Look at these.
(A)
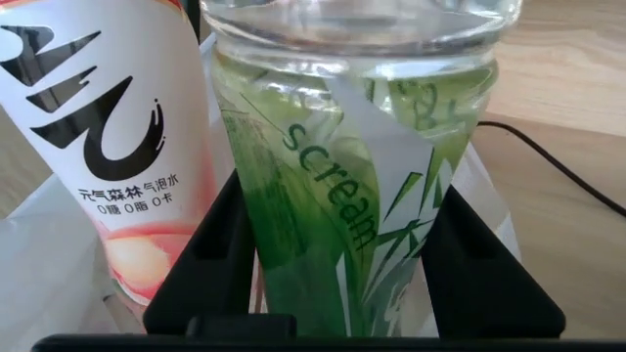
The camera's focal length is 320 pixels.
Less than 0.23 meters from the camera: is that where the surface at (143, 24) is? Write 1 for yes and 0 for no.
1
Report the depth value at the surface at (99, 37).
0.090 meters
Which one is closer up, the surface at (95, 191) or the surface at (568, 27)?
the surface at (95, 191)
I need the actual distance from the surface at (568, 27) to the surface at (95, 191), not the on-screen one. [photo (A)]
0.420 meters
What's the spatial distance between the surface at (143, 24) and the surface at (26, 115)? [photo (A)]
0.046 meters
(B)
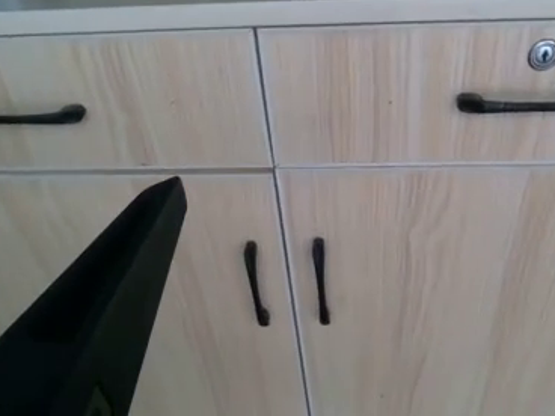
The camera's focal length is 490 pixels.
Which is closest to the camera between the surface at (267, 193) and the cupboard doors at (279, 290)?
the surface at (267, 193)
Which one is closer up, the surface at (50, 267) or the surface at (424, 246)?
the surface at (424, 246)
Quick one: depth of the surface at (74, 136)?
0.409 meters
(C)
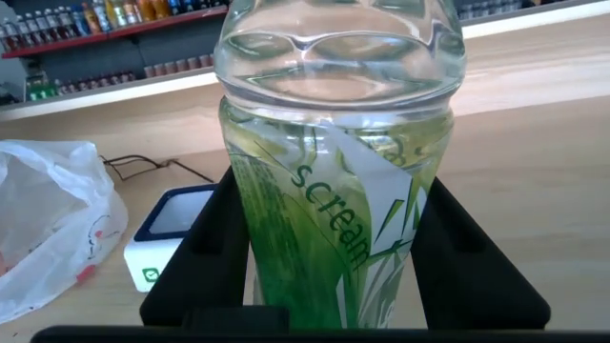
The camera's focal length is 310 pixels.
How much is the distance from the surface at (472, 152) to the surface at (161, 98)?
0.589 meters
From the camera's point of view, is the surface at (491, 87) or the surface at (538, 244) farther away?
the surface at (491, 87)
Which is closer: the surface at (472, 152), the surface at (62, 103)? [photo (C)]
the surface at (472, 152)
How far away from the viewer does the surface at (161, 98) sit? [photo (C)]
0.645 meters
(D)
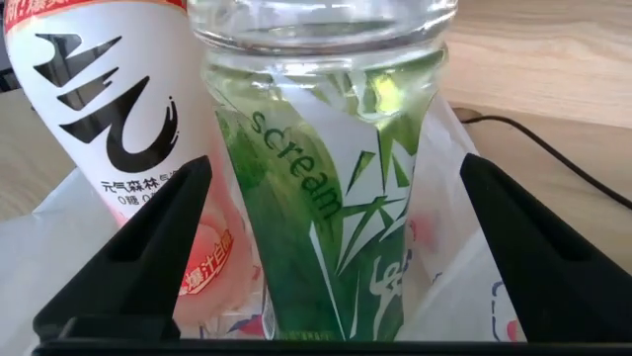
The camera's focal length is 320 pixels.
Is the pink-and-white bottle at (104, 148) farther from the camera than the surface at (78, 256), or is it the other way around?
the surface at (78, 256)
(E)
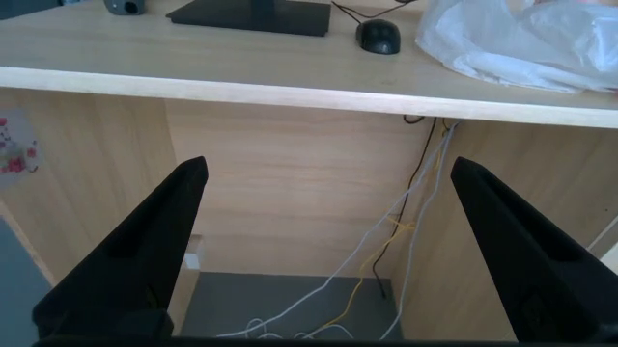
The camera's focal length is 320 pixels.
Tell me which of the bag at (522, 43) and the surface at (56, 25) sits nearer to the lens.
the bag at (522, 43)
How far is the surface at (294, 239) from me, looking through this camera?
1.169 meters
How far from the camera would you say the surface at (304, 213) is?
1.092 meters
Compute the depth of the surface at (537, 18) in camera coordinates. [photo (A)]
0.325 meters
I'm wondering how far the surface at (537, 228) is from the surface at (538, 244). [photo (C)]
0.025 meters
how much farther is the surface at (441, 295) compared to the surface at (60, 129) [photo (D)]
0.050 meters
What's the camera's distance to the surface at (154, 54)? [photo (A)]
0.100 meters
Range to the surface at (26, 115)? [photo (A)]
0.098 meters
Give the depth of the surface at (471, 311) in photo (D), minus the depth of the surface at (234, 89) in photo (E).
-0.146 meters
